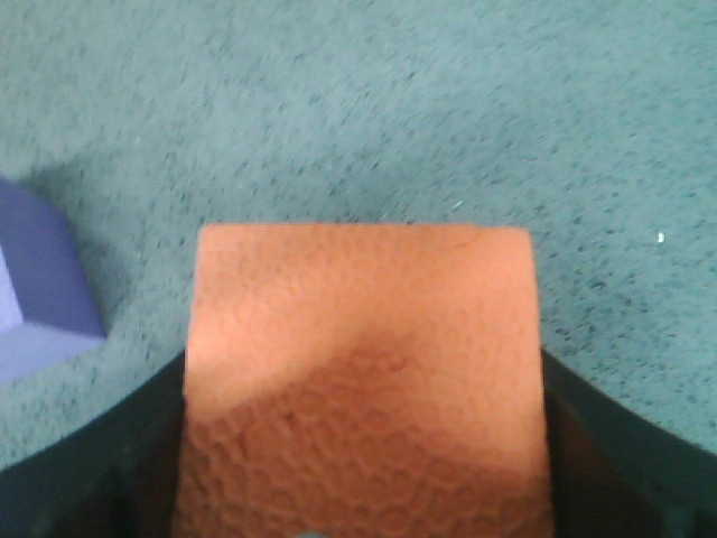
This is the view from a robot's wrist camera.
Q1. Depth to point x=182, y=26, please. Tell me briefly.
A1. Point x=182, y=26 has a depth from the camera of 248 millimeters.

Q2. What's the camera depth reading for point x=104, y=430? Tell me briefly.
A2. Point x=104, y=430 lies at roughly 77 millimeters from the camera.

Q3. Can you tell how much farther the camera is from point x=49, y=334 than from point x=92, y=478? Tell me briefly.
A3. Subtracting the depth of point x=92, y=478 from that of point x=49, y=334 gives 106 millimeters.

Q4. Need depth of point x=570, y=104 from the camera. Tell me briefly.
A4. The depth of point x=570, y=104 is 245 millimeters.

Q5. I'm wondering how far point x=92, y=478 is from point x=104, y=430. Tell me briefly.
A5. Between point x=104, y=430 and point x=92, y=478, the distance is 12 millimeters.

